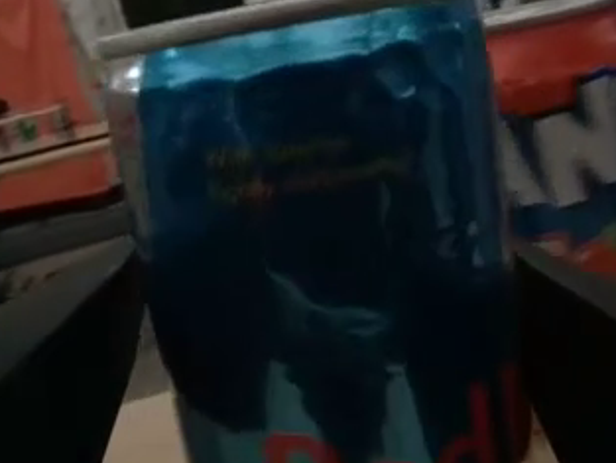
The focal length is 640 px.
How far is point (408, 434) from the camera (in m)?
0.08
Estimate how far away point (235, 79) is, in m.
0.07
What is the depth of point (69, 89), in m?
4.09
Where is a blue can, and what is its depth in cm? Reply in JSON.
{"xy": [302, 131], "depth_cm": 7.3}
